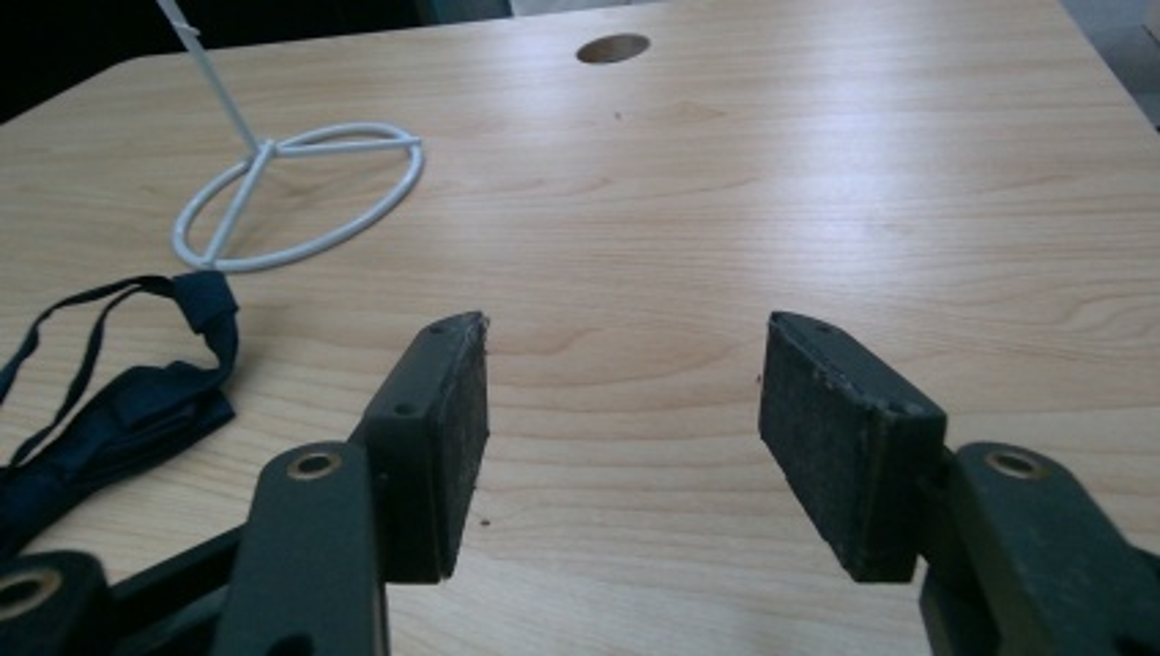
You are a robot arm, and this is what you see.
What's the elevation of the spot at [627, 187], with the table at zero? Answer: 0.0 inches.
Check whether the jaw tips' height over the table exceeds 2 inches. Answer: Yep.
